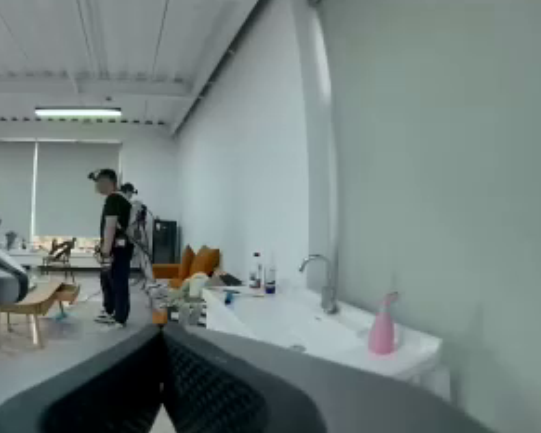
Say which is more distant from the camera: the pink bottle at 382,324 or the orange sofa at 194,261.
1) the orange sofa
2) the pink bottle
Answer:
1
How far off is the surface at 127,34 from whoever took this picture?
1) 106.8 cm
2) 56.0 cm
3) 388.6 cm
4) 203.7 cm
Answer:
4
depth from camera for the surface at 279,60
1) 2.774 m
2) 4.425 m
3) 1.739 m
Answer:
3
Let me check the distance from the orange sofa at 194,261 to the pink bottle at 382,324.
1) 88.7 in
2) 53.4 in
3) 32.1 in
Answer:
1
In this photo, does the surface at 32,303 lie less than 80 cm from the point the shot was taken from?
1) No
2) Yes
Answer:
1
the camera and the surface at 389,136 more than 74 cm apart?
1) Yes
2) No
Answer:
1
